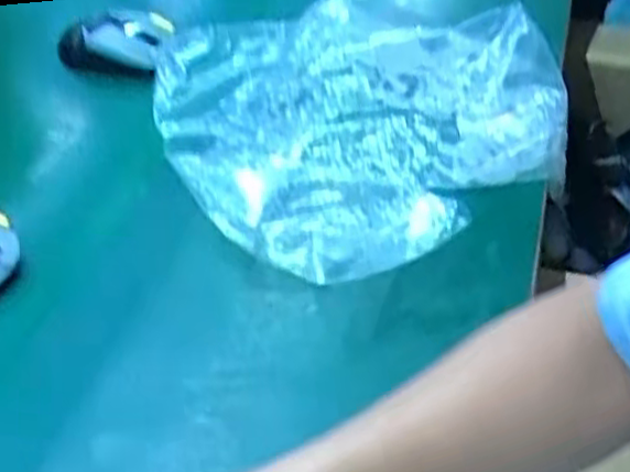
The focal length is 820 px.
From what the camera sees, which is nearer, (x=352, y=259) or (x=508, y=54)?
(x=352, y=259)

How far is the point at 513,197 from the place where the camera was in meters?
0.626

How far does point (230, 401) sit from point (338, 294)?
108 millimetres

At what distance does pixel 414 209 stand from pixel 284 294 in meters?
0.118

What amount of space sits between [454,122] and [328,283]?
22.7 cm

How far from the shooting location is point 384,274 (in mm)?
543

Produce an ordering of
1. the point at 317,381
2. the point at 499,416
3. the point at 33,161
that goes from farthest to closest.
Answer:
1. the point at 33,161
2. the point at 317,381
3. the point at 499,416

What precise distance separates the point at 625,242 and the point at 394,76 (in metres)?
0.319

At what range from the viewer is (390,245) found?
1.806 ft

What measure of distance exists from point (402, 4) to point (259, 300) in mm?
571

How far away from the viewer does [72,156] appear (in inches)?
38.24

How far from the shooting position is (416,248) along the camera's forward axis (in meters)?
0.554

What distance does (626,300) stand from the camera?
38.1cm

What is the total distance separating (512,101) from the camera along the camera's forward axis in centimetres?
70.1

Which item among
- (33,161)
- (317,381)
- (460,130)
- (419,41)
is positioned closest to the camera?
(317,381)

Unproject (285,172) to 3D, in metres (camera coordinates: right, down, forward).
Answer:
(-0.021, -0.046, 0.600)

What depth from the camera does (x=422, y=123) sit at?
0.707 meters

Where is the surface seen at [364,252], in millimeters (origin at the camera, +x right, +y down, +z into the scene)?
(33, 11, 550)

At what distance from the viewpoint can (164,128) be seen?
0.689 metres

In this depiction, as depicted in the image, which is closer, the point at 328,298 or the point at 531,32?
the point at 328,298

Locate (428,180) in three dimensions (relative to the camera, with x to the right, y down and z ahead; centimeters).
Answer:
(8.9, -4.3, 63.7)

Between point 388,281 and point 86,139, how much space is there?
0.511 meters

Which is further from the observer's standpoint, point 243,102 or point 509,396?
point 243,102
